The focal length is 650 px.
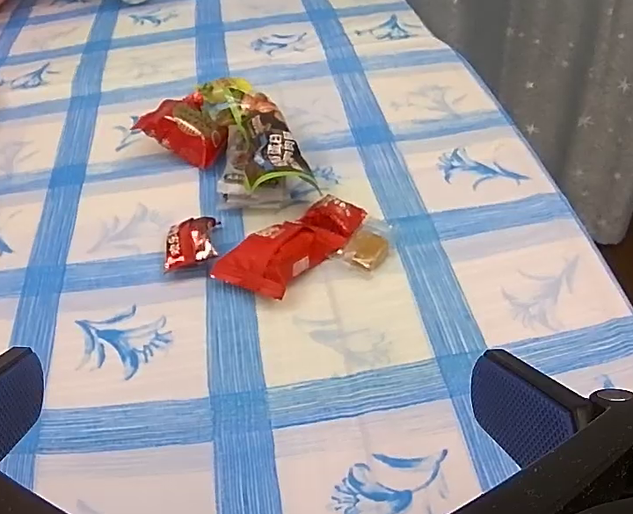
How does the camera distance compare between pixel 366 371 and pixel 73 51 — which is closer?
pixel 366 371

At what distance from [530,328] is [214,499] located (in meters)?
0.189

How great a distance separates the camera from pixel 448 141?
1.581 ft

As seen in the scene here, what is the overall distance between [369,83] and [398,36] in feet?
0.298

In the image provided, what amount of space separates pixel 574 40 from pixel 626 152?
10.79 inches

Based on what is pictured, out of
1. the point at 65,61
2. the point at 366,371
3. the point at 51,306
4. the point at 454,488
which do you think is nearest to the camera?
the point at 454,488

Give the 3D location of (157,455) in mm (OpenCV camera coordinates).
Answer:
(-75, 97, 303)

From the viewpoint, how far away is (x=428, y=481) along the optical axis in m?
0.288

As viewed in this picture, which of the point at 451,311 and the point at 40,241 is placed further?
the point at 40,241

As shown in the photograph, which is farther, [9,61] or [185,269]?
[9,61]

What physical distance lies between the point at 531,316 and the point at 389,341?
82 mm

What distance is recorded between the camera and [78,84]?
56.6 centimetres

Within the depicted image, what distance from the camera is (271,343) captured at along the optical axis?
0.352 meters

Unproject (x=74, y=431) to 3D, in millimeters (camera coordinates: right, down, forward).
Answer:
(-121, 91, 312)

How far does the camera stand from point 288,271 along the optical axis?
37.2cm

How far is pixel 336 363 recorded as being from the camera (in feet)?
1.123

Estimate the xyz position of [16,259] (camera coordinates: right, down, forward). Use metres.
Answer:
(-0.198, 0.004, 0.405)

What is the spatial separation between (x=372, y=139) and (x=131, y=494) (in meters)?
0.311

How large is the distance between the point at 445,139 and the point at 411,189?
68mm

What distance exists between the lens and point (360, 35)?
61.1 cm

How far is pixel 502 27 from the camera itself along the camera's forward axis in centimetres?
118.1

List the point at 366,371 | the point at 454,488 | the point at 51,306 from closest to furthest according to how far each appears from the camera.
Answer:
the point at 454,488 → the point at 366,371 → the point at 51,306

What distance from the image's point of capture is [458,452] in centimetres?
29.9
